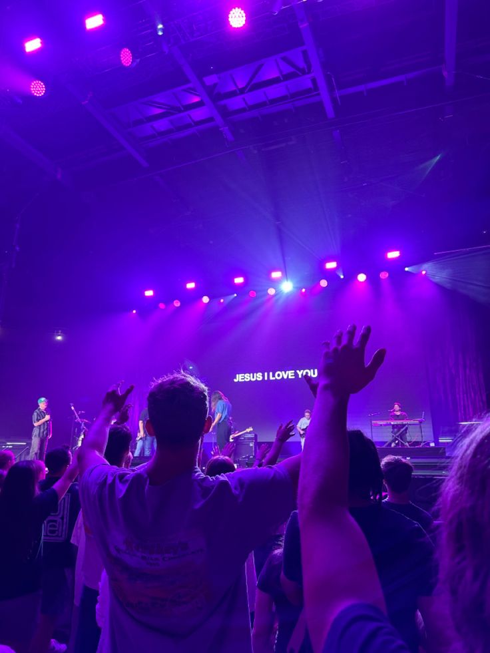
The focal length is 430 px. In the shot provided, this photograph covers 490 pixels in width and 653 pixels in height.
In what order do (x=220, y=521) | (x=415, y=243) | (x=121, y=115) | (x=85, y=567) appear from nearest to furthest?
(x=220, y=521)
(x=85, y=567)
(x=121, y=115)
(x=415, y=243)

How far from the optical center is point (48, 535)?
3.20 meters

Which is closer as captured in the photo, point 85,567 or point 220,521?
point 220,521

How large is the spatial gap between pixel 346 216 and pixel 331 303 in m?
3.52

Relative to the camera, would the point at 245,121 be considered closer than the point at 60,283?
Yes

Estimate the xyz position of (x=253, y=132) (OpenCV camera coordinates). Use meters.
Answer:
(0.16, -3.68, 8.09)

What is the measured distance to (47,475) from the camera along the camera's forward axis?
3453 millimetres

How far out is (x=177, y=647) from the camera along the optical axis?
1242 millimetres

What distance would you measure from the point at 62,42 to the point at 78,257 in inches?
242

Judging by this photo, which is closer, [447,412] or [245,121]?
[245,121]

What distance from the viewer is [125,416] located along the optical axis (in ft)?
6.75

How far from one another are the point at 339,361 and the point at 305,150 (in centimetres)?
855

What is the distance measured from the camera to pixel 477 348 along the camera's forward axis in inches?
450

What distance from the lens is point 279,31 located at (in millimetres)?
6113

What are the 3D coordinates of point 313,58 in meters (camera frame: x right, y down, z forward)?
(1.01, -3.98, 6.33)

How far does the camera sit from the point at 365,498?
1.68 m

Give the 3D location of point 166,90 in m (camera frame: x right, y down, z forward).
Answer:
(-1.30, -3.91, 7.04)

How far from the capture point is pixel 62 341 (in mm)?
14180

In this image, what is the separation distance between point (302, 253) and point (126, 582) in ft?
36.8

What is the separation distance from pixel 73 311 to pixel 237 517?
12.9m

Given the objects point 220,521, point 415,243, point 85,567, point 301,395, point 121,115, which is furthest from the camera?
point 301,395

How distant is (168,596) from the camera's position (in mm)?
1280

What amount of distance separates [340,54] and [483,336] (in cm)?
818
